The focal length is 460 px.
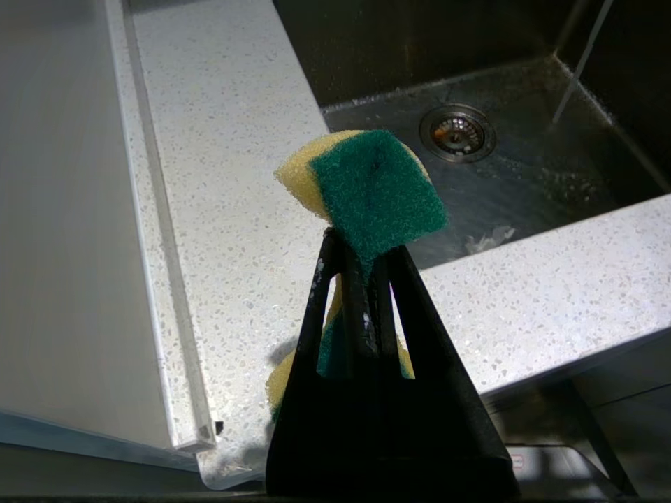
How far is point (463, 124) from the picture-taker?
72.8 centimetres

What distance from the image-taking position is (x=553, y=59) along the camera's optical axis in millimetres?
798

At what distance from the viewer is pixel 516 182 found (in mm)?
679

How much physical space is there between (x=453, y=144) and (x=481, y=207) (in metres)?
0.118

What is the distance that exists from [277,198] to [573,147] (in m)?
0.552

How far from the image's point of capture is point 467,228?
63.8 cm

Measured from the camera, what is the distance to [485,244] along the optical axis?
0.629 meters

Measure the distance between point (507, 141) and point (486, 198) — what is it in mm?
119

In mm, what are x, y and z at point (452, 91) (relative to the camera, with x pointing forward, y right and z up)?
(761, 194, 265)

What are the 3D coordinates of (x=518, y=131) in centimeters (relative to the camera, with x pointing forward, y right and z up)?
(72.5, 28.9, 18.9)

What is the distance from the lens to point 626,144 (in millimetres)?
711

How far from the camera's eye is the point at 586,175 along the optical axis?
68.6 cm

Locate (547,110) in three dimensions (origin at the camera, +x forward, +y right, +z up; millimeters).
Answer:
(748, 345, 229)

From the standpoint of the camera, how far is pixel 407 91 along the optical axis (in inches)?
29.58

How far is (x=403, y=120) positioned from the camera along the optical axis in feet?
2.391
